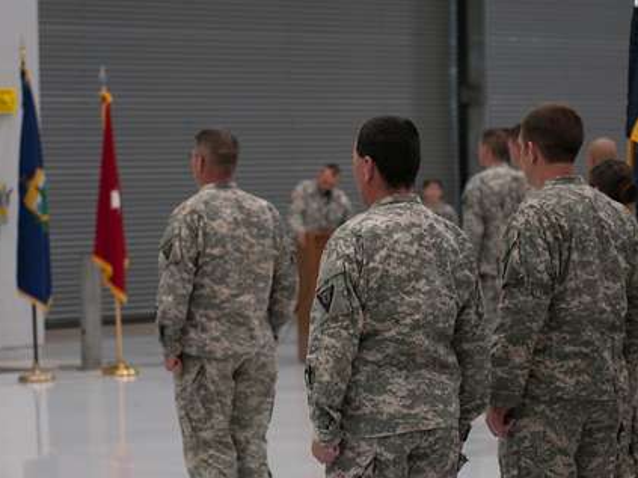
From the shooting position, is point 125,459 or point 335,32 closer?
point 125,459

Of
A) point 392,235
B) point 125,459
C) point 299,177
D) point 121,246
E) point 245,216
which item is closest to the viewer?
point 392,235

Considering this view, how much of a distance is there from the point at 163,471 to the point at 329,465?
17.1ft

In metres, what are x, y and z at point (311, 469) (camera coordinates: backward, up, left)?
(-9.83, -1.37, 0.04)

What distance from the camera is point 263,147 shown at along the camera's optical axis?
2092 centimetres

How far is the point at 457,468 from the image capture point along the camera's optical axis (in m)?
4.98

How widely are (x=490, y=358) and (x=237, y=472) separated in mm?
2354

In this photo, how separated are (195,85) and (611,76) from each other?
6.61 metres

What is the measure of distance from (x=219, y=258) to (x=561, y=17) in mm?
16494

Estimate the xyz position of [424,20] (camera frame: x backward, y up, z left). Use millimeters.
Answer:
(-22238, 2934, -1417)

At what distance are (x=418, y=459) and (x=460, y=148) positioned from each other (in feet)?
58.4

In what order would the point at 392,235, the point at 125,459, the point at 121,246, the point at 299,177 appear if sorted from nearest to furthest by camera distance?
the point at 392,235 < the point at 125,459 < the point at 121,246 < the point at 299,177

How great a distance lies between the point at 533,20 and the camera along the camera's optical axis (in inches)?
888

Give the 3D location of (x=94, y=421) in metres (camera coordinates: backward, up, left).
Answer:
(-11.99, -1.33, 1.63)

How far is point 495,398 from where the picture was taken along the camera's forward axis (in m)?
5.18

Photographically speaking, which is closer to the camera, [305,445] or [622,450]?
[622,450]

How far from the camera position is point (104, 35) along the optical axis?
63.5ft

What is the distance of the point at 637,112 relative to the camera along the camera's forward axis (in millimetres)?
8662

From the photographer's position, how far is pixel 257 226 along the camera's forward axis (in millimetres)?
7273

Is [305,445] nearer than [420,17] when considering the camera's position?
Yes

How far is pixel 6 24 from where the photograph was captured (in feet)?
55.9

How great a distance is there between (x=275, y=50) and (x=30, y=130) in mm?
6536

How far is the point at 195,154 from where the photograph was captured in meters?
7.28
